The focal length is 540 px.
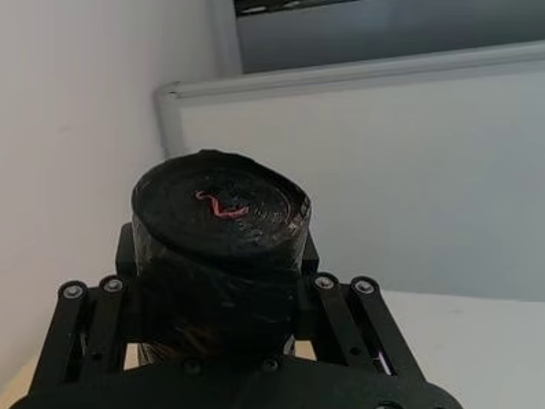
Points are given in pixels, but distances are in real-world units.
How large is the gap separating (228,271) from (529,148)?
668 mm

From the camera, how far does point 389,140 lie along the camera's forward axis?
2.382 feet

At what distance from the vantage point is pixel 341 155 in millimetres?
746

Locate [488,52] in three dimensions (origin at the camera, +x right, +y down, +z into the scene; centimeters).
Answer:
(25.2, -17.9, 66.7)

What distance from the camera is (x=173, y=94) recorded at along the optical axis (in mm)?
757

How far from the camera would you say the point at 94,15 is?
0.622 metres

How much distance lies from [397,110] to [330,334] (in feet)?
1.982

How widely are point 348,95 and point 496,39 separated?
377 millimetres

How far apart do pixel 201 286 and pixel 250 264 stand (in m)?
0.012

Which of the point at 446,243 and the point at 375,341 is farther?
the point at 446,243

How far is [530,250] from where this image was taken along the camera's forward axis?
0.749 meters

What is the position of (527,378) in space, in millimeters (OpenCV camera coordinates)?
(215, 148, 487)

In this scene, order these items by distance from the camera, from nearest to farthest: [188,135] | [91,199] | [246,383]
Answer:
[246,383] < [91,199] < [188,135]

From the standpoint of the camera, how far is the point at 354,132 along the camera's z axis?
731 mm

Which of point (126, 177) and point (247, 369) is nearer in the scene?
point (247, 369)

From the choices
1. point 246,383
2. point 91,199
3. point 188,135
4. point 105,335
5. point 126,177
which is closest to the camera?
point 246,383

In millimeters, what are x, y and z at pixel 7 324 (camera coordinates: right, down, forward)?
(-253, 115, 493)

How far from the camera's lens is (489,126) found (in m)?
0.697

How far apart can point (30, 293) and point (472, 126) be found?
1.815ft

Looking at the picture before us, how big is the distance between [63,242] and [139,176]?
180mm

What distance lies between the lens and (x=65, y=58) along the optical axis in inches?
22.42

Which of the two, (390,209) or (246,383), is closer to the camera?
(246,383)

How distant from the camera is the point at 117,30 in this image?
669 mm
